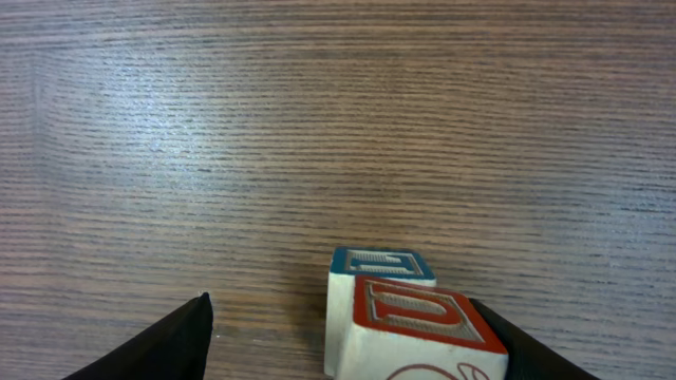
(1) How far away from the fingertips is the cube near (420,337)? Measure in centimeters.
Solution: 4 cm
